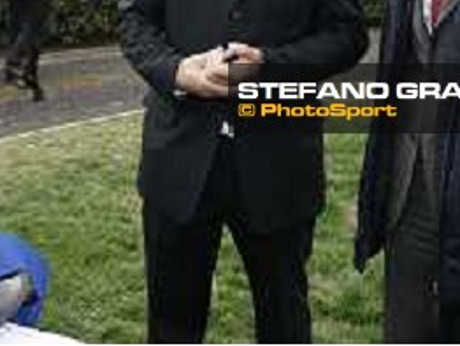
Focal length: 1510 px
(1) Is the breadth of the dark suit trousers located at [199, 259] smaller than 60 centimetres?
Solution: Yes.
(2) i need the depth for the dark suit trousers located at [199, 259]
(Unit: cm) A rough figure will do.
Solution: 277 centimetres.
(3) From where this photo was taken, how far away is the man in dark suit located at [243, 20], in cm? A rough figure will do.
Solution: 265 centimetres.
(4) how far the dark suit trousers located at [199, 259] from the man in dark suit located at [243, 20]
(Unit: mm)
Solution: 461 millimetres.
